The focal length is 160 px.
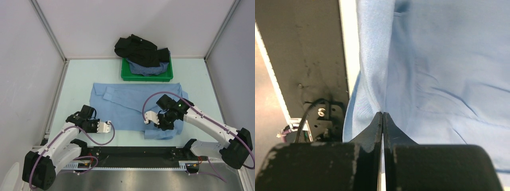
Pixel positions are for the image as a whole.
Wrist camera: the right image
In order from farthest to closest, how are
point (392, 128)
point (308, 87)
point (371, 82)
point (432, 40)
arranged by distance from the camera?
point (308, 87) → point (432, 40) → point (371, 82) → point (392, 128)

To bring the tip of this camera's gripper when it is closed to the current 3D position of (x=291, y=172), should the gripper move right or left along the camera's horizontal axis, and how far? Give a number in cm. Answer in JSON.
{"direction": "left", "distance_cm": 1.8}

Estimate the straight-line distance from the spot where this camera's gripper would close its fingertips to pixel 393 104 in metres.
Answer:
0.110

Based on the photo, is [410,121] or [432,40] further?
[410,121]

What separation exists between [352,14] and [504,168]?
0.382 m

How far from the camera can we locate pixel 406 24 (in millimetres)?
204

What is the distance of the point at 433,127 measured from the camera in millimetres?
277

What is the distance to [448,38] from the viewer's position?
20.7cm

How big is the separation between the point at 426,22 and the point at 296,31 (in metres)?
0.180

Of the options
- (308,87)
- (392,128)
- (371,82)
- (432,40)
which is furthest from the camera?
(308,87)

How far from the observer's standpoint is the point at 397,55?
22.4cm

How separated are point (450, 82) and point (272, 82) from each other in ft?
0.958

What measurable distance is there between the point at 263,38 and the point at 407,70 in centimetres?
21.9

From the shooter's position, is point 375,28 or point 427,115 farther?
point 427,115

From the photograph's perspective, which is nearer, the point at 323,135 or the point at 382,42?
the point at 382,42

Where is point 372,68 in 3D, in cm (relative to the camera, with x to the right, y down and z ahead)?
(-1.3, -2.6, 16.2)

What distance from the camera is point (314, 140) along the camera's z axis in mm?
285

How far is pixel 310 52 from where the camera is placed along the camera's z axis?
0.235m

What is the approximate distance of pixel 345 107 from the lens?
0.276 meters

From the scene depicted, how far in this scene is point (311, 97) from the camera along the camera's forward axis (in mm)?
271

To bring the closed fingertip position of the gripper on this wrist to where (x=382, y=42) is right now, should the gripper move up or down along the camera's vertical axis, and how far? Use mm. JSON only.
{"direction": "up", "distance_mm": 71}

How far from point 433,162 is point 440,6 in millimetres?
204

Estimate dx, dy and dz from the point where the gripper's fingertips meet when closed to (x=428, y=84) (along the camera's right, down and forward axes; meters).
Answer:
(0.068, -0.031, 0.092)

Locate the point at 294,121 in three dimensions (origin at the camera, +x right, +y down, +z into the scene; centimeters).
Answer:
(-17.3, 5.3, 29.9)

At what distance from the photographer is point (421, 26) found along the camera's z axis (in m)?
0.203

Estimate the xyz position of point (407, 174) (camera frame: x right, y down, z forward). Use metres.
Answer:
(0.005, 0.016, 0.031)

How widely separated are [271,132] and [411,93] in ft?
0.991
